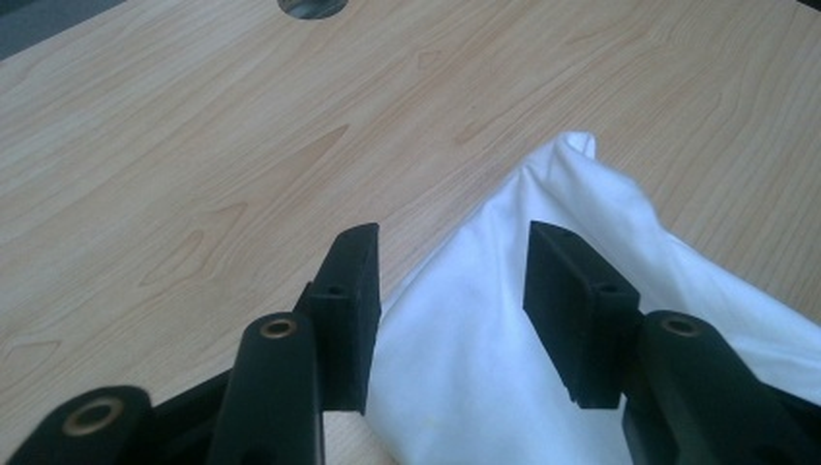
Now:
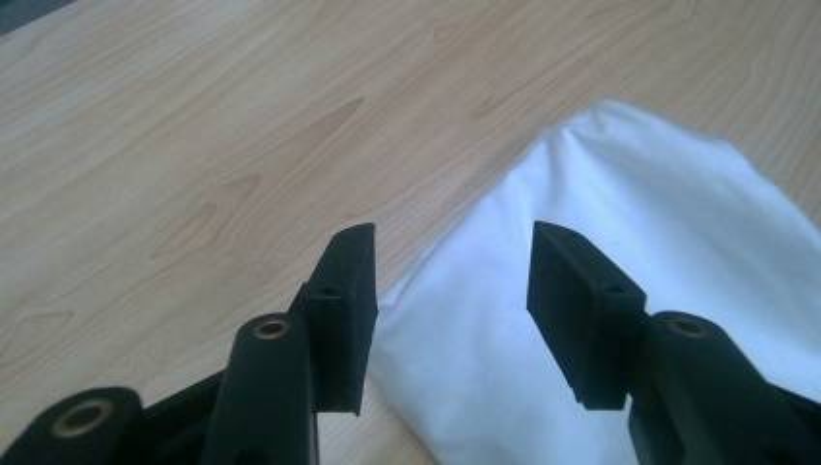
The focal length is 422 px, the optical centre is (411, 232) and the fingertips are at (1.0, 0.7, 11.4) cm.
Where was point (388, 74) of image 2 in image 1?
[372, 101]
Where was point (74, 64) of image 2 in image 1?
[65, 92]
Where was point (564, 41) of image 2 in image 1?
[544, 67]
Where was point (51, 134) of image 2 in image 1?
[42, 162]
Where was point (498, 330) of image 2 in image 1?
[477, 358]
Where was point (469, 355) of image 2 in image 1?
[449, 382]
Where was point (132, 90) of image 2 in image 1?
[122, 117]
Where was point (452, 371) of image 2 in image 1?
[432, 398]
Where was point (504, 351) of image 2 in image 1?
[481, 380]
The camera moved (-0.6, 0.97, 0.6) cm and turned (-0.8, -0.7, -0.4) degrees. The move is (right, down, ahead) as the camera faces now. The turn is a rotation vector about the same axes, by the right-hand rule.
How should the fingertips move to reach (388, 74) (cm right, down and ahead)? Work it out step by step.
Match in image 1: (372, 101)
Lens distortion: small
Corrected for the turn = (372, 101) rotated by (0.8, 0.7, 0.4) degrees = (378, 94)
Disparity in y = 94 - 74 = 20 px
Pixels from centre = 94 - 232 = -138 px
Depth = (focal length × move down - pixels from centre × move ahead) / disparity = (422 × 0.97 - (-138) × 0.6) / 20 = (409.34 - (-82.8)) / 20 = 492.14 / 20 = 24.6 cm
Right of the camera = (x - centre x) × depth / focal length = (388 - 411) × 24.6 / 422 = -1.3 cm
Down from the camera = (y - centre y) × depth / focal length = (74 - 232) × 24.6 / 422 = -9.2 cm
From the fingertips = (right, down, depth) - fingertips = (-1.3, -9.2, 24.6) - (1.0, 0.7, 11.4) = (-2.3, -9.9, 13.2) cm
Between the fingers? no
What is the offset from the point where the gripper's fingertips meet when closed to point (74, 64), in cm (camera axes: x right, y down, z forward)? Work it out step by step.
Match in image 1: (65, 92)
Lens distortion: small
Corrected for the turn = (65, 92) rotated by (0.8, 0.7, 0.4) degrees = (73, 84)
Disparity in y = 84 - 64 = 20 px
Pixels from centre = 84 - 232 = -148 px
Depth = (focal length × move down - pixels from centre × move ahead) / disparity = (422 × 0.97 - (-148) × 0.6) / 20 = (409.34 - (-88.8)) / 20 = 498.14 / 20 = 24.9 cm
Right of the camera ≈ -20.1 cm
Down from the camera ≈ -10.0 cm
From the fingertips = (right, down, depth) - fingertips = (-20.1, -10.0, 24.9) - (1.0, 0.7, 11.4) = (-21.1, -10.7, 13.5) cm
Between the fingers? no
